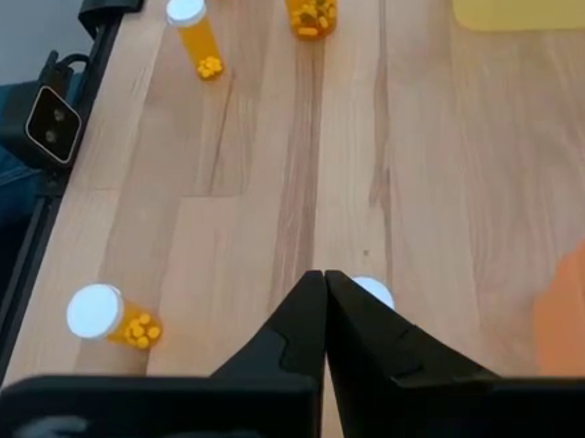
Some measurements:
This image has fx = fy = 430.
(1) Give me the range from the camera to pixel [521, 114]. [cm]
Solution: 29.2 cm.
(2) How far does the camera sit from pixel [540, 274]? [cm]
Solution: 24.9 cm.
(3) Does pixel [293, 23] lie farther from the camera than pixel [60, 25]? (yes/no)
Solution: No.
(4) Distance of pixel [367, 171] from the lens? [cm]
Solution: 28.8 cm.
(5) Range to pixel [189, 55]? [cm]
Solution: 31.8 cm.
